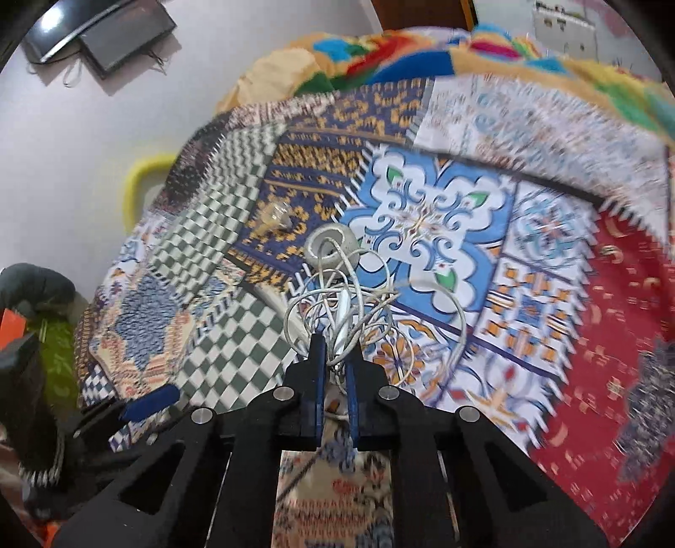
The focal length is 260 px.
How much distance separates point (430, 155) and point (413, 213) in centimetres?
5.8

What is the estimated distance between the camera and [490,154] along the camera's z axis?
0.164 metres

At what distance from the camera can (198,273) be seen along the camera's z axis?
0.283 metres

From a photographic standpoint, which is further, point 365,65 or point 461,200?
point 365,65

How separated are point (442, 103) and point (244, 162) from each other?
26.0 cm

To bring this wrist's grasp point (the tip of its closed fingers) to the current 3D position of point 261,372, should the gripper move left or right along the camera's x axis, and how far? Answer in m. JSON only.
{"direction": "left", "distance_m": 0.053}

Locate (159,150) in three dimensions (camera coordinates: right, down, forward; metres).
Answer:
(-0.753, -0.569, 0.869)

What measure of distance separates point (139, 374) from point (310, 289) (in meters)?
0.252

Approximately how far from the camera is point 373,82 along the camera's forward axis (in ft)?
0.870

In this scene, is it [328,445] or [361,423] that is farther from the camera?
[328,445]

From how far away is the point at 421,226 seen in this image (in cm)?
18.4

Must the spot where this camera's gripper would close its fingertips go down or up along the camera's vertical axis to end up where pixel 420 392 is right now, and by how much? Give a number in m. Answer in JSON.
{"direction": "down", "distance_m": 0.030}

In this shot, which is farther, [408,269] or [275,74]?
[275,74]

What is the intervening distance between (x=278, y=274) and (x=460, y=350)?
156mm

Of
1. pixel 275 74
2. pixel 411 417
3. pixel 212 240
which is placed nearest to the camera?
pixel 411 417

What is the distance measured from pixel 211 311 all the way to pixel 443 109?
29.7 centimetres

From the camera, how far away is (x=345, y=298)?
5.32 inches

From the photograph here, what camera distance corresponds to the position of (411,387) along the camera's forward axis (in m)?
0.138

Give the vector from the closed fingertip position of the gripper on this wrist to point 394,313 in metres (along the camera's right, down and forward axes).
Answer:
(0.041, -0.014, 0.037)

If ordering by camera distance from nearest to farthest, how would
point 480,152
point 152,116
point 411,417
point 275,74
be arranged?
point 411,417, point 480,152, point 275,74, point 152,116

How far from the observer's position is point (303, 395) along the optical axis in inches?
3.22

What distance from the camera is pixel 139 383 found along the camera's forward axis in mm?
238

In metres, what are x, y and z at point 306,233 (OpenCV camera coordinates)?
(-0.021, -0.041, 0.234)

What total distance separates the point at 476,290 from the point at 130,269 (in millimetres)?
491

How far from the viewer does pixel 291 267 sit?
22.0 cm

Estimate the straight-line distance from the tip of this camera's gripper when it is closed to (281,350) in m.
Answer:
0.070

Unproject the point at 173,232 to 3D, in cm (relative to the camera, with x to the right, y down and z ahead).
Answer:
(-25.0, -7.5, 35.9)
